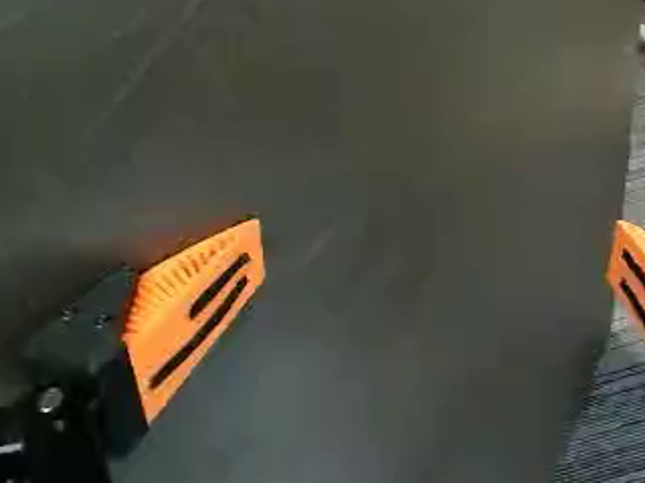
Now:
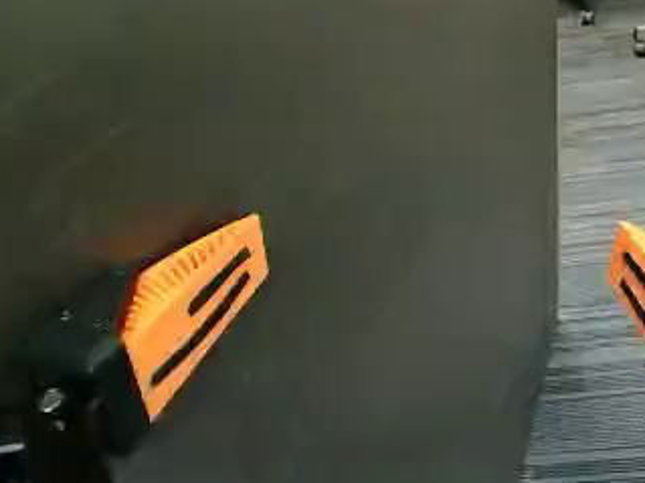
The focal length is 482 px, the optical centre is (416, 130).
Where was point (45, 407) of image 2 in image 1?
on the gripper
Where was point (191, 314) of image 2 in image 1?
on the gripper
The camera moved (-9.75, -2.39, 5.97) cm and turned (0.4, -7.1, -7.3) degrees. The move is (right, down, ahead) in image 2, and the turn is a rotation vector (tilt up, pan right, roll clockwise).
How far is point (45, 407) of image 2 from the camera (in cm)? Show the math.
Same point in image 1: it moves with the camera, so can't triangulate
Estimated depth ≈ 10.1 cm
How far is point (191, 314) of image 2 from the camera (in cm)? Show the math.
Same point in image 1: it moves with the camera, so can't triangulate
Estimated depth ≈ 14.5 cm
